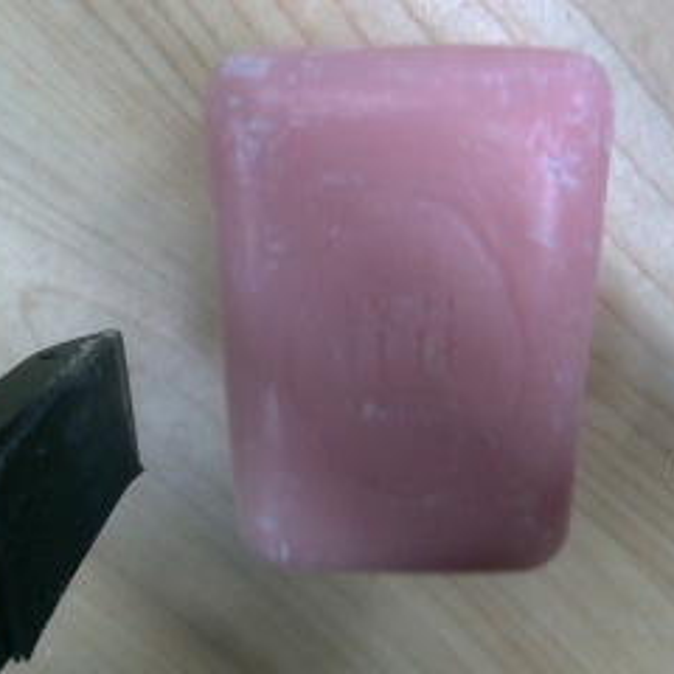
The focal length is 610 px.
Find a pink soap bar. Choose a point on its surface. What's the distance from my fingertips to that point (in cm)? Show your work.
Where the fingertips would meet: at (426, 372), depth ~ 11.2 cm
Pink soap bar: at (411, 161), depth ~ 7.1 cm
Forward = object depth - fingertip depth = 7.1 - 11.2 = -4.1 cm
Right of the fingertips ~ -0.5 cm
Down from the fingertips ~ -2.7 cm
Distance = sqrt(forward**2 + right**2 + down**2) = sqrt((-4.1)**2 + (-0.5)**2 + (-2.7)**2) = 4.9 cm
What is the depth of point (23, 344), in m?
0.110
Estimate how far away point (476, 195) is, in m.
0.072
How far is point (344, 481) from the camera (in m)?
0.083
